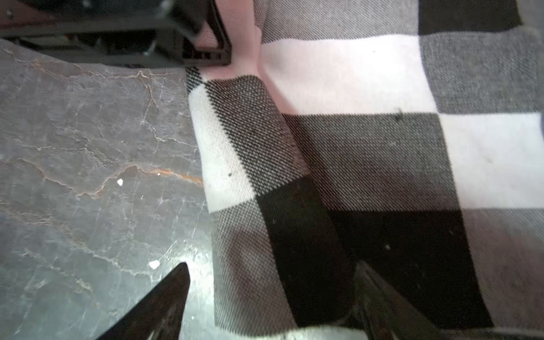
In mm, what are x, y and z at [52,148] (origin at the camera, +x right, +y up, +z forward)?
(-224, 19, 197)

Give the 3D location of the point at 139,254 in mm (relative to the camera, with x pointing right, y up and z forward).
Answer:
(-116, -72, 171)

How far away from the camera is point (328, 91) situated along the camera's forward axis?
0.169 metres

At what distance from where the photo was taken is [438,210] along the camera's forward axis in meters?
0.147

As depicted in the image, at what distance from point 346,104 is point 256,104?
0.081 meters

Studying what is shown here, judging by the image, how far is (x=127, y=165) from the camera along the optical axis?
0.617 feet

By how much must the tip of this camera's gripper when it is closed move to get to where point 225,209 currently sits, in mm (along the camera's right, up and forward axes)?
(-30, 25, 32)

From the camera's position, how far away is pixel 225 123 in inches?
5.16

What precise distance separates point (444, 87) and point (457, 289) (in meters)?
0.154

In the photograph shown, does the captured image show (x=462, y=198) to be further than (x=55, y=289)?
No

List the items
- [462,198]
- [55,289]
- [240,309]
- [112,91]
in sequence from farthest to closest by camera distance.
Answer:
[112,91]
[55,289]
[462,198]
[240,309]

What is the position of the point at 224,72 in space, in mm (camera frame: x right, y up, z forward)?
(-32, 64, 138)

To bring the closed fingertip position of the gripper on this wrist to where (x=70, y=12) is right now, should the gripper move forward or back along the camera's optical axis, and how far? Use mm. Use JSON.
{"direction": "back", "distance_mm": 35}

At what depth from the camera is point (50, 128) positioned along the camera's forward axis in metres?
0.202

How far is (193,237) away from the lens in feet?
0.559

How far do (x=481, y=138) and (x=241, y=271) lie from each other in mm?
209

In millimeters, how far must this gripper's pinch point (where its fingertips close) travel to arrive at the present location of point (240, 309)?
38

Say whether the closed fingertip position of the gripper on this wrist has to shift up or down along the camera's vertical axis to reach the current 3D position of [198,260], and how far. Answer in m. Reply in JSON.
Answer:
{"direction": "down", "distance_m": 0.025}

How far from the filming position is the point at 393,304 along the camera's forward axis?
6.8 cm

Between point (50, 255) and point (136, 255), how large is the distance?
8.4 cm

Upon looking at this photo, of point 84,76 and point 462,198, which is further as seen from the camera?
point 84,76

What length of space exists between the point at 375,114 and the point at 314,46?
84mm

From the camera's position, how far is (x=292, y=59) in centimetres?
18.2

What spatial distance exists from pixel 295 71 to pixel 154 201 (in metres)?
0.174

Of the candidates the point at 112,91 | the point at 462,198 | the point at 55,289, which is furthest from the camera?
the point at 112,91

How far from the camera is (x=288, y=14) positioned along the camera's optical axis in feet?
0.646

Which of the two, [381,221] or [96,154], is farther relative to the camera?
[96,154]
